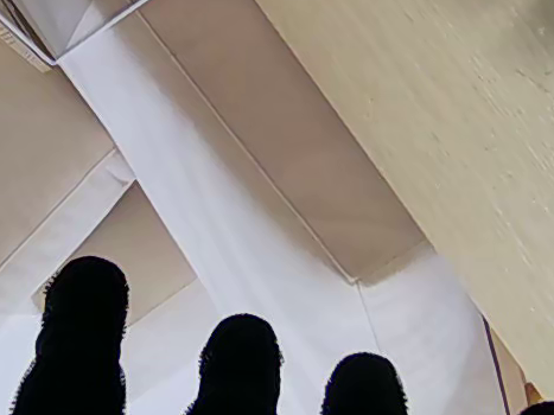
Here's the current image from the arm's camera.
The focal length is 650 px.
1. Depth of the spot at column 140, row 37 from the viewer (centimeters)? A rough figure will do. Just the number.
50
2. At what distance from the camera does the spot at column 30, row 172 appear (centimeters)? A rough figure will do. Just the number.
51
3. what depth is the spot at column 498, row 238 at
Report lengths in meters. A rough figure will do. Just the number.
0.32
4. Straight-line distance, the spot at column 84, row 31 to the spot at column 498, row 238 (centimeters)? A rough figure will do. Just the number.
34
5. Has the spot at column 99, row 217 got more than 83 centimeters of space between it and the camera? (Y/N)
N
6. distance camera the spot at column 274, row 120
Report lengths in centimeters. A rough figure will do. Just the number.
51
